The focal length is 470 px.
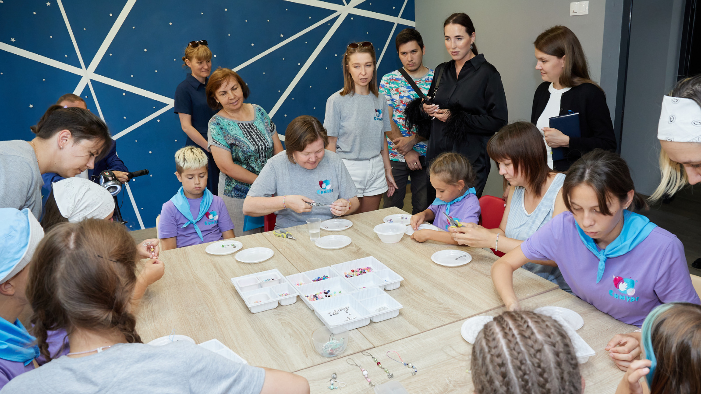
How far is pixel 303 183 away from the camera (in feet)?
8.98

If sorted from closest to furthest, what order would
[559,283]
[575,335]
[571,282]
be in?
[575,335] < [571,282] < [559,283]

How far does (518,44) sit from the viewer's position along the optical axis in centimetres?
413

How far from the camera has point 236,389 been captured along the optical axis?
3.40 ft

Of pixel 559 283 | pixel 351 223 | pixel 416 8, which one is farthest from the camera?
pixel 416 8

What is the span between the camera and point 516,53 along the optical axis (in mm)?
4160

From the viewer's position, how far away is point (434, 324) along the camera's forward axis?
155 centimetres

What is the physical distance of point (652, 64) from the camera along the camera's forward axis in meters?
3.97

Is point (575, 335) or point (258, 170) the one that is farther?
point (258, 170)

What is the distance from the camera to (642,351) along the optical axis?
103cm

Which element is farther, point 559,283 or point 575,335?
point 559,283

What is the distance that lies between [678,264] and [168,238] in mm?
2365

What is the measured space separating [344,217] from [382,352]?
1.38m

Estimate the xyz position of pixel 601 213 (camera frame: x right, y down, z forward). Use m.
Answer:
(0.77, 0.05, 1.44)

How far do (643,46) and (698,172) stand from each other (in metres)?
3.20

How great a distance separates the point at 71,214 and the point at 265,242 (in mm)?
903

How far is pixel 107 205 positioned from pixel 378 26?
13.3 feet

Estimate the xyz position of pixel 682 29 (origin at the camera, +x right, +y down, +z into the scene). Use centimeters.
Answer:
(272, -137, 383)

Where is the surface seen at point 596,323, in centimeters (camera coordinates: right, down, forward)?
(78, 40, 148)

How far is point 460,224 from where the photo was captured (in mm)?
2146

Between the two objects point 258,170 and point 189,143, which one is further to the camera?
point 189,143

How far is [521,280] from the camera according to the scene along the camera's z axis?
182 centimetres

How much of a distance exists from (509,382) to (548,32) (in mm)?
2506
